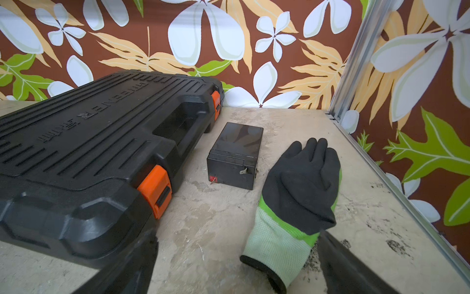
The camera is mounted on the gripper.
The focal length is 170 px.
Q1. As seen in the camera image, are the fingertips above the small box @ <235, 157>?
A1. No.

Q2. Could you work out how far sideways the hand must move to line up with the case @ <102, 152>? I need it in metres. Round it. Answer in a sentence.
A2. My estimate is 0.15 m to the left.

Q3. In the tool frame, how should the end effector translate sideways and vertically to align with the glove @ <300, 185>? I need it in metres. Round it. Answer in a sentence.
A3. Go 0.09 m to the right and 0.06 m down.

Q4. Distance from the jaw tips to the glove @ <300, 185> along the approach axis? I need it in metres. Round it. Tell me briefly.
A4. Looks like 0.12 m.

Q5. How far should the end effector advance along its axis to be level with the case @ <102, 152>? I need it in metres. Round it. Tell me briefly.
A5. Approximately 0.10 m.

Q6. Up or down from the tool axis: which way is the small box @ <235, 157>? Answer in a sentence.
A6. It's down in the gripper's frame.

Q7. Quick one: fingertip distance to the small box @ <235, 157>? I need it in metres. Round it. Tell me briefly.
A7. About 0.14 m.

